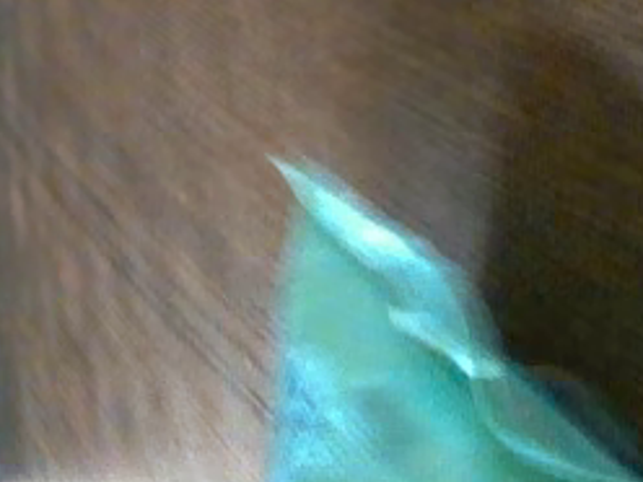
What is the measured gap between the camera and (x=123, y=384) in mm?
247

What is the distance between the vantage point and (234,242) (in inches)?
7.11

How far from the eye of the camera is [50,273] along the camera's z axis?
0.278 meters

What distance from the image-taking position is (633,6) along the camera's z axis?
0.310 feet

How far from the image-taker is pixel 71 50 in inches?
9.02

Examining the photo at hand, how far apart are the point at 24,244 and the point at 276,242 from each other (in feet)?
0.492

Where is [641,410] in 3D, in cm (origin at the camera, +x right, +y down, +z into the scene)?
(4.1, 2.2, 10.3)

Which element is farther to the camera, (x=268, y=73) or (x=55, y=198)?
(x=55, y=198)

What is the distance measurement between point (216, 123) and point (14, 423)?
219 mm

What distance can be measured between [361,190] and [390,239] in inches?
0.46

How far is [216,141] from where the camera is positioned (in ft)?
0.586

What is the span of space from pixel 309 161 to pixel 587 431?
0.070m

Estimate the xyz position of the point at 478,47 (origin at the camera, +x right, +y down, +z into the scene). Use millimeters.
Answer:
(22, -27, 116)

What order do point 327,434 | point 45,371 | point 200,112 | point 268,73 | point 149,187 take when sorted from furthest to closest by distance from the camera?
1. point 45,371
2. point 149,187
3. point 200,112
4. point 268,73
5. point 327,434

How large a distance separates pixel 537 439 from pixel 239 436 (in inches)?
4.27

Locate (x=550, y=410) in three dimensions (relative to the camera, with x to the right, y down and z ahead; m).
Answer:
(0.030, 0.022, 0.106)

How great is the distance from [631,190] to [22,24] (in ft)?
0.660

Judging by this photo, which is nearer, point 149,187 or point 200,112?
point 200,112

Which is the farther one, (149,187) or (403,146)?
(149,187)

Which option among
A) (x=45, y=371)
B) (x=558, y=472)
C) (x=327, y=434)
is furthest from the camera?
(x=45, y=371)

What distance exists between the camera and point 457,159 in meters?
0.123

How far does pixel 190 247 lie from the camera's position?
0.645 feet

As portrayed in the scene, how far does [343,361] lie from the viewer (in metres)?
0.122
